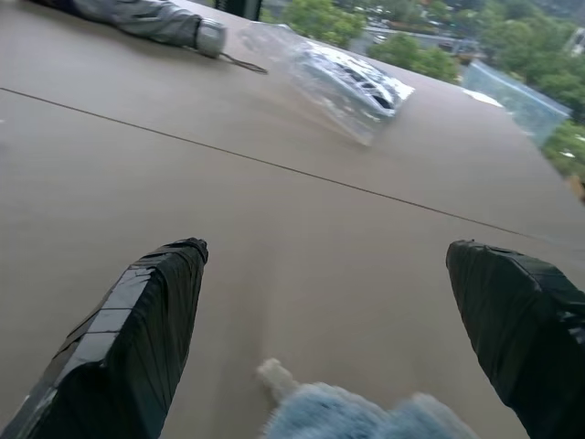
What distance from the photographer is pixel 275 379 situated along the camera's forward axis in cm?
15.4

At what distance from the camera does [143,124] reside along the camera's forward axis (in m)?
0.30

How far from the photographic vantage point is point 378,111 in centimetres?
43.0

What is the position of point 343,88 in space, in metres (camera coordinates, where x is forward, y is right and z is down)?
(0.450, 0.065, -0.163)

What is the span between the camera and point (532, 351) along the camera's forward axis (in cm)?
6.7

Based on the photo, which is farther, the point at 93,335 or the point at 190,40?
the point at 190,40

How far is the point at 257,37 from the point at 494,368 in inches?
20.25

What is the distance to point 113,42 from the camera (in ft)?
1.33

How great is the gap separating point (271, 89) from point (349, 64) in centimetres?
14.7

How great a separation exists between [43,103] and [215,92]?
0.15m

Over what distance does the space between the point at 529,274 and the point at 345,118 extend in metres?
0.35

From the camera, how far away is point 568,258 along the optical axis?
0.31 meters

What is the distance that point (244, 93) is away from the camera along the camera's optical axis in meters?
0.39

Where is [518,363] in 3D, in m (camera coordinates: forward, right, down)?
(0.070, 0.044, 0.028)

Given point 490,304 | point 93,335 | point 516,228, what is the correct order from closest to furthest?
point 93,335 < point 490,304 < point 516,228

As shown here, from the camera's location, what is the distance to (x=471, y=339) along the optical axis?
0.09 meters

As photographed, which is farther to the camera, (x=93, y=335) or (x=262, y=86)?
(x=262, y=86)
